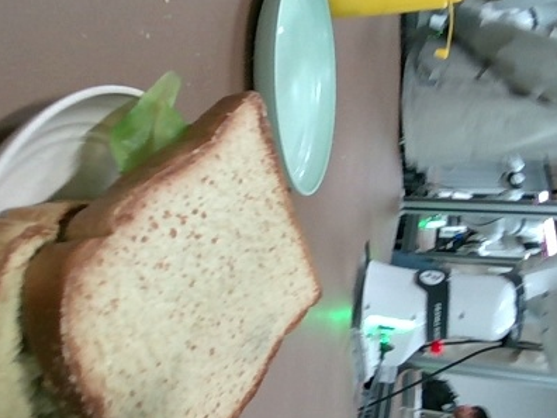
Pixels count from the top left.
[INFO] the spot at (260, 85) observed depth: 0.414 metres
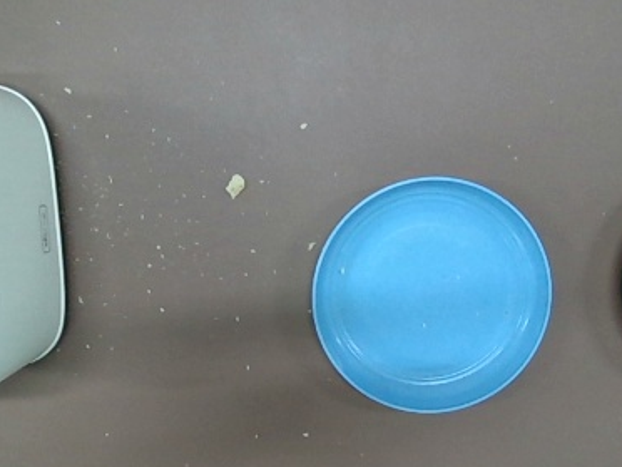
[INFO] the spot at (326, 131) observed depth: 0.541 metres
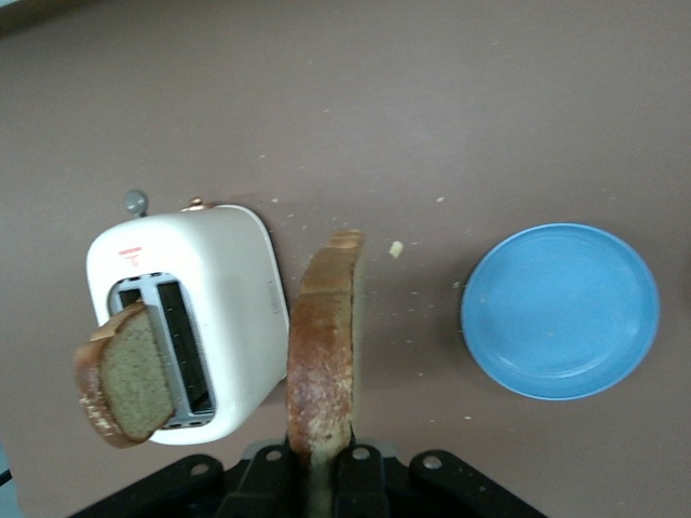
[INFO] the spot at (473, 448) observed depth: 0.517 metres
